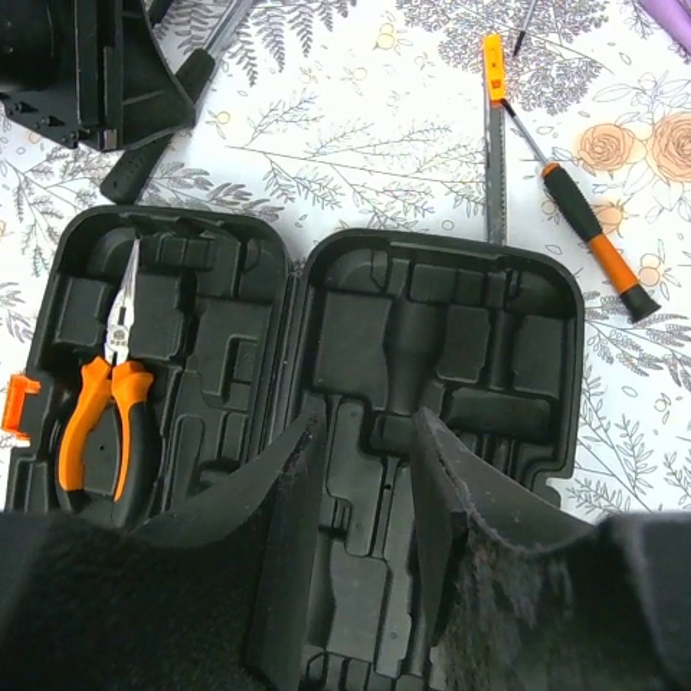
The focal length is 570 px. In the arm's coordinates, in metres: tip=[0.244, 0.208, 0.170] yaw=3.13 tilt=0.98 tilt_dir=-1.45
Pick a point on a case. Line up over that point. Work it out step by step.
Case: at (390, 324)
Where the gripper would land: (428, 412)
Offset right in the picture ≈ -0.018 m
Offset up in the picture ≈ 0.048 m
Picture right, in the arm's axes = (cos(yaw), sin(yaw)) = (cos(3.13), sin(3.13)) = (-1.000, 0.012)
Picture up, in the arm's axes = (-sin(yaw), cos(yaw)) = (-0.012, -1.000)
Move = offset right * picture right + offset up * picture up = -0.018 * (-1.000, 0.012) + 0.048 * (-0.012, -1.000) = (0.017, -0.048) m
New position = tip + move = (0.244, 0.208) + (0.017, -0.048) = (0.261, 0.160) m
Length of the move = sqrt(0.017^2 + (-0.048)^2) = 0.051 m
Lined up before the move (within 0.02 m)? 0.051 >= 0.02, so no
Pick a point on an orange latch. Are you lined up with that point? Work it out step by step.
Orange latch: at (23, 387)
Where the gripper would land: (428, 412)
Offset right in the picture ≈ -0.250 m
Offset up in the picture ≈ 0.015 m
Picture right, in the arm's axes = (cos(yaw), sin(yaw)) = (cos(3.13), sin(3.13)) = (-1.000, 0.012)
Picture up, in the arm's axes = (-sin(yaw), cos(yaw)) = (-0.012, -1.000)
Move = offset right * picture right + offset up * picture up = -0.250 * (-1.000, 0.012) + 0.015 * (-0.012, -1.000) = (0.250, -0.018) m
New position = tip + move = (0.244, 0.208) + (0.250, -0.018) = (0.494, 0.190) m
Length of the move = sqrt(0.250^2 + (-0.018)^2) = 0.251 m
Lined up (within 0.02 m)? 0.251 >= 0.02, so no
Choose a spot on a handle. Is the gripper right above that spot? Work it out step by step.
Handle: at (138, 467)
Where the gripper would land: (428, 412)
Offset right in the picture ≈ -0.158 m
Offset up in the picture ≈ -0.030 m
Picture right, in the arm's axes = (cos(yaw), sin(yaw)) = (cos(3.13), sin(3.13)) = (-1.000, 0.012)
Picture up, in the arm's axes = (-sin(yaw), cos(yaw)) = (-0.012, -1.000)
Move = offset right * picture right + offset up * picture up = -0.158 * (-1.000, 0.012) + (-0.030) * (-0.012, -1.000) = (0.158, 0.028) m
New position = tip + move = (0.244, 0.208) + (0.158, 0.028) = (0.402, 0.236) m
Length of the move = sqrt(0.158^2 + 0.028^2) = 0.160 m
Lined up (within 0.02 m)? 0.160 >= 0.02, so no
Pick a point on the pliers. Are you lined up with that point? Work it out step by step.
Pliers: at (115, 377)
Where the gripper would land: (428, 412)
Offset right in the picture ≈ -0.172 m
Offset up in the picture ≈ 0.020 m
Picture right, in the arm's axes = (cos(yaw), sin(yaw)) = (cos(3.13), sin(3.13)) = (-1.000, 0.012)
Picture up, in the arm's axes = (-sin(yaw), cos(yaw)) = (-0.012, -1.000)
Move = offset right * picture right + offset up * picture up = -0.172 * (-1.000, 0.012) + 0.020 * (-0.012, -1.000) = (0.172, -0.022) m
New position = tip + move = (0.244, 0.208) + (0.172, -0.022) = (0.416, 0.186) m
Length of the move = sqrt(0.172^2 + (-0.022)^2) = 0.173 m
Lined up (within 0.02 m)? 0.173 >= 0.02, so no
